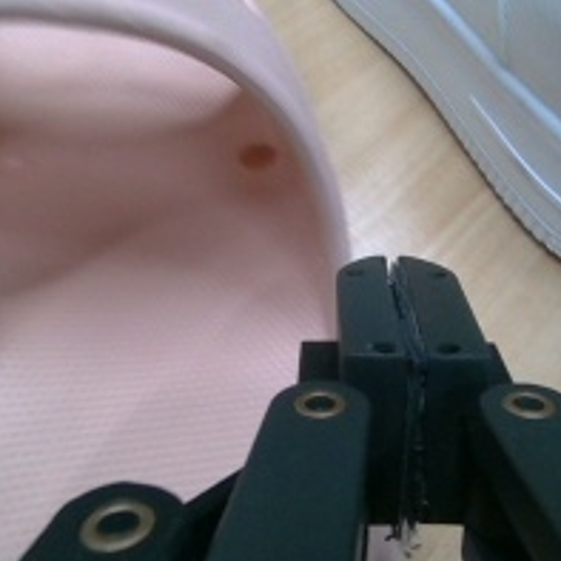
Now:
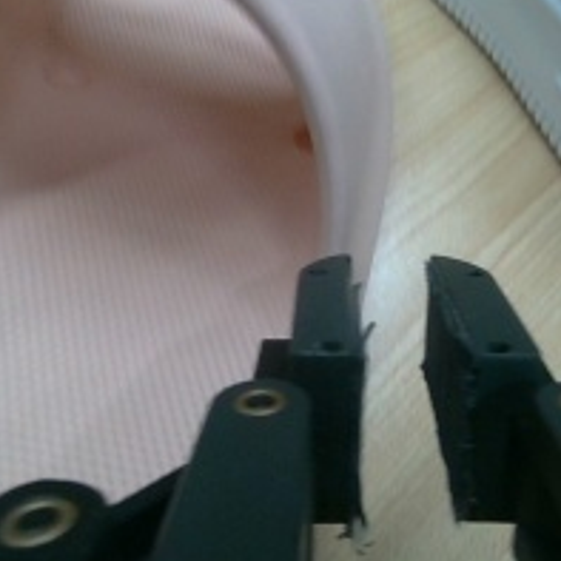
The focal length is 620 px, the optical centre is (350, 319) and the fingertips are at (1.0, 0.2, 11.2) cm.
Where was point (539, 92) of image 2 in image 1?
[458, 111]
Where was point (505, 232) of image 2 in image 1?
[431, 245]
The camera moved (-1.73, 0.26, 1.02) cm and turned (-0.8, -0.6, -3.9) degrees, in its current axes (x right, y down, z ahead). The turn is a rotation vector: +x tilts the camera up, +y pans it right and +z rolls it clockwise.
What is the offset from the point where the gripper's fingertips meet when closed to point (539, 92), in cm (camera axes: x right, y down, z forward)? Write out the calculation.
Match in image 1: (458, 111)
Lens distortion: small
With the camera's turn undone = (458, 111) rotated by (0.8, 0.6, 3.9) degrees = (480, 109)
Shift in x = 480 − 539 = -59 px
Pixels from centre = 480 − 350 = 130 px
Depth = (focal length × move right − pixels from centre × move ahead) ÷ shift = (620 × (-1.73) − 130 × 1.02) ÷ (-59) = (-1072.6 − 132.6) ÷ (-59) = -1205.2 ÷ (-59) = 20.4 cm
Right of the camera = (x − centre x) × depth ÷ focal length = (539 − 350) × 20.4 ÷ 620 = 6.2 cm
Down from the camera = (y − centre y) × depth ÷ focal length = (92 − 319) × 20.4 ÷ 620 = -7.5 cm
Offset = (right, down, depth) − fingertips = (6.2, -7.5, 20.4) − (1.0, 0.2, 11.2) = (5.2, -7.7, 9.2) cm
If I closed now, would that point be between the fingertips? no
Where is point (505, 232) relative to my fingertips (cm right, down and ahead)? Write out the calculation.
Match in image 1: (431, 245)
Lens distortion: small
With the camera's turn undone = (431, 245) rotated by (0.8, 0.6, 3.9) degrees = (443, 242)
Shift in x = 443 − 505 = -62 px
Pixels from centre = 443 − 350 = 93 px
Depth = (focal length × move right − pixels from centre × move ahead) ÷ shift = (620 × (-1.73) − 93 × 1.02) ÷ (-62) = (-1072.6 − 94.86) ÷ (-62) = -1167.46 ÷ (-62) = 18.8 cm
Right of the camera = (x − centre x) × depth ÷ focal length = (505 − 350) × 18.8 ÷ 620 = 4.7 cm
Down from the camera = (y − centre y) × depth ÷ focal length = (232 − 319) × 18.8 ÷ 620 = -2.6 cm
Offset = (right, down, depth) − fingertips = (4.7, -2.6, 18.8) − (1.0, 0.2, 11.2) = (3.7, -2.8, 7.6) cm
If I closed now, would that point be between the fingertips? no
